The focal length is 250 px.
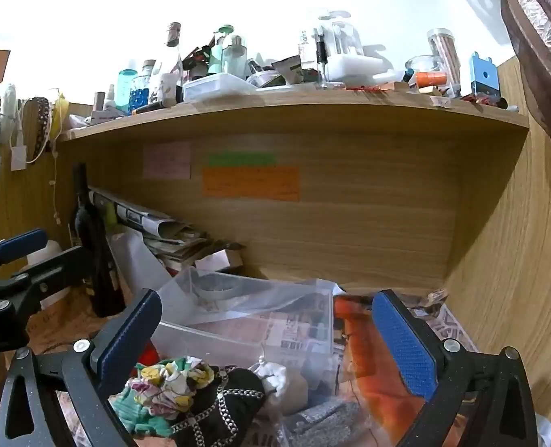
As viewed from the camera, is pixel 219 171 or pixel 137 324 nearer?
pixel 137 324

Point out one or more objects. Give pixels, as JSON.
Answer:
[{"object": "black chain-patterned pouch", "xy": [217, 420]}]

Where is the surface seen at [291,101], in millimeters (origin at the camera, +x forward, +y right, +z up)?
(230, 17, 123)

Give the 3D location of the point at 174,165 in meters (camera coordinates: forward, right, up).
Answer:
(0.526, -0.230, 0.133)

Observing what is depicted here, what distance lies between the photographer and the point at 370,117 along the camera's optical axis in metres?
0.271

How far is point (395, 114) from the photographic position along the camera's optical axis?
0.242 meters

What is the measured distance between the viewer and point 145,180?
555 mm

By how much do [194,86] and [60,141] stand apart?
0.348 meters

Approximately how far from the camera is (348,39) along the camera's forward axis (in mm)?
344

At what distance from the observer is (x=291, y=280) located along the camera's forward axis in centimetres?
51.4

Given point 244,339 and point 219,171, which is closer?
point 244,339

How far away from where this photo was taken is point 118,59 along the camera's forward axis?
0.514 m

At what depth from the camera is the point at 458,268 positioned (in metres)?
0.362

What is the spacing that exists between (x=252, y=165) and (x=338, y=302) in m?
0.325

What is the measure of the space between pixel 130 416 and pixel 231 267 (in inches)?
13.20

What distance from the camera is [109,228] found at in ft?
1.345

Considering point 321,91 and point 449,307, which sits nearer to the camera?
point 321,91

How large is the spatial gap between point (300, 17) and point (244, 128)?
0.856 ft
